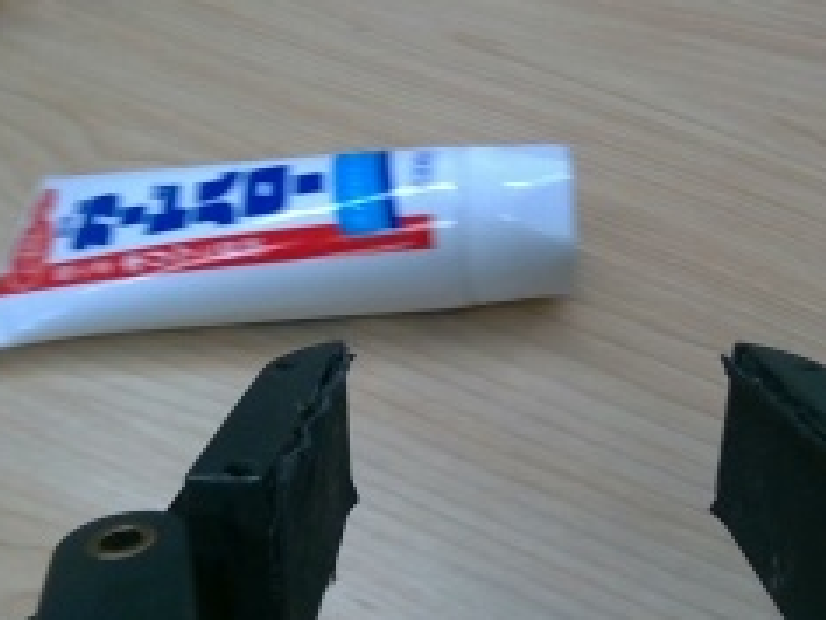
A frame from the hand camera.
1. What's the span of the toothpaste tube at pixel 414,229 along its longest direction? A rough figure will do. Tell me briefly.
It comes to about 0.14 m.
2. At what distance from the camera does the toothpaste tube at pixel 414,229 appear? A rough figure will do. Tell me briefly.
Depth: 0.17 m.
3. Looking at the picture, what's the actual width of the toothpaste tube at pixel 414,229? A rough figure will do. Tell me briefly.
Something like 0.04 m.
